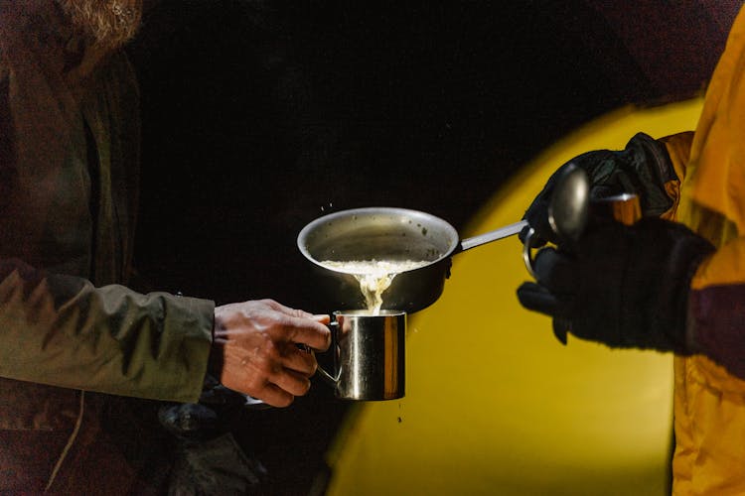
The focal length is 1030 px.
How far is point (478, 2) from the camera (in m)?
1.480
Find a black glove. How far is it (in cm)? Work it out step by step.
Position in the image: (621, 284)
Opposite edges: (520, 300), (712, 250)
Apparent span = √((712 - 520)² + (300 - 250)²) = 198 px
Real span ≈ 17.0 cm
Distance = focal length · real span / apparent span = 1030 · 17.0 / 198 = 88.4 cm
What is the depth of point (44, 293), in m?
1.043
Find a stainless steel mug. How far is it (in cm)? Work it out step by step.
Position in the image: (368, 355)
Opposite edges: (364, 399), (372, 313)
Apparent span = √((372 - 364)² + (399 - 313)²) = 86 px
Real span ≈ 8.5 cm
Distance = focal length · real span / apparent span = 1030 · 8.5 / 86 = 101.8 cm
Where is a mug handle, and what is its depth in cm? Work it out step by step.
Position in the image: (334, 346)
Opposite edges: (329, 384), (334, 320)
Apparent span = √((334 - 329)² + (384 - 320)²) = 64 px
Real span ≈ 6.5 cm
Distance = focal length · real span / apparent span = 1030 · 6.5 / 64 = 104.6 cm
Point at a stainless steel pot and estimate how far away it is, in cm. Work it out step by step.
Position in the image: (416, 246)
Opposite edges: (315, 266), (585, 210)
Apparent span = √((585 - 315)² + (266 - 210)²) = 276 px
Real span ≈ 30.6 cm
Distance = focal length · real span / apparent span = 1030 · 30.6 / 276 = 114.2 cm
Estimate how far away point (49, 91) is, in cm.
114.3
